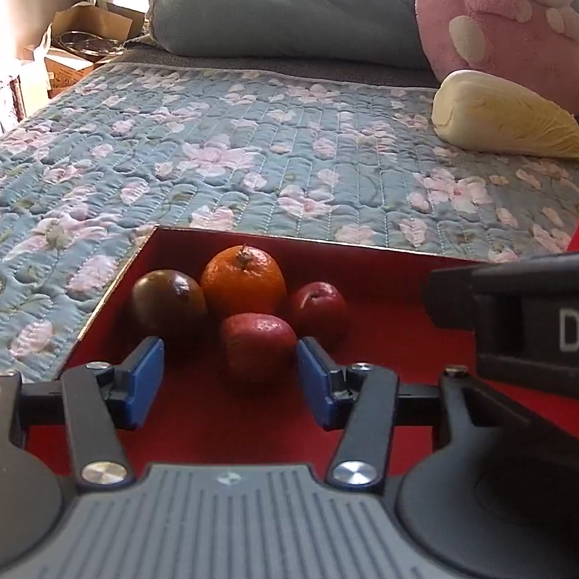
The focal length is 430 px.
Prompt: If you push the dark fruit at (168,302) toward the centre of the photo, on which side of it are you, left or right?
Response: Left

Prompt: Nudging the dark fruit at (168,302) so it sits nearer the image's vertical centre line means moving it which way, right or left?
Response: Right

